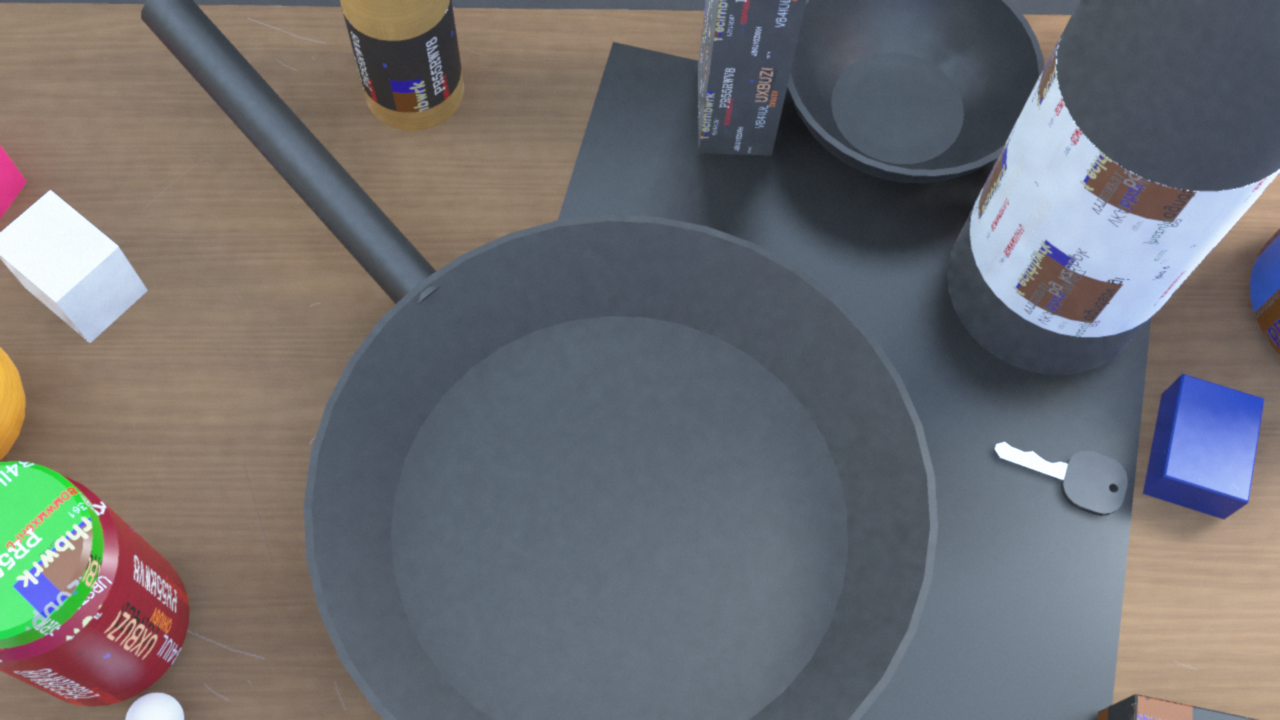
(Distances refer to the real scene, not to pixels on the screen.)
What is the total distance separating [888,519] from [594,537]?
0.118m

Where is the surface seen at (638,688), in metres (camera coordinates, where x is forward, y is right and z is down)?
(0.525, -0.001, 0.127)

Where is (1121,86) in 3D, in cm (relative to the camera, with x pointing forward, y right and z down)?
(42.5, 15.1, -8.6)

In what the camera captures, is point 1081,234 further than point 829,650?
No

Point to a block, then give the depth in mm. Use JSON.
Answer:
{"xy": [70, 266], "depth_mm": 550}

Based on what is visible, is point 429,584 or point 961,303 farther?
point 961,303

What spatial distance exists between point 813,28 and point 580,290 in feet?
0.561

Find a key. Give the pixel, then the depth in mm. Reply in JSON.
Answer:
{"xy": [1077, 477], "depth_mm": 566}

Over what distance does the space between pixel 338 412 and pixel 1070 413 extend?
0.307 m

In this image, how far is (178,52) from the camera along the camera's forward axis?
1.845 feet

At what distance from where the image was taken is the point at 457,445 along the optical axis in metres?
0.562

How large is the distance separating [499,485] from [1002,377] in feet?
0.727

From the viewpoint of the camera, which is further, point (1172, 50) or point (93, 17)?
point (93, 17)

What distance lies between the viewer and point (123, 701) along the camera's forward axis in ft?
1.708

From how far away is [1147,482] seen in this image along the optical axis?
565 millimetres

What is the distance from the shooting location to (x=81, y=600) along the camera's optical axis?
0.434 m

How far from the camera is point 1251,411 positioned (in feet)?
1.832

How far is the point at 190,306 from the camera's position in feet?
1.930

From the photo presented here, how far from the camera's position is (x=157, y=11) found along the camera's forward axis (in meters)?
0.561
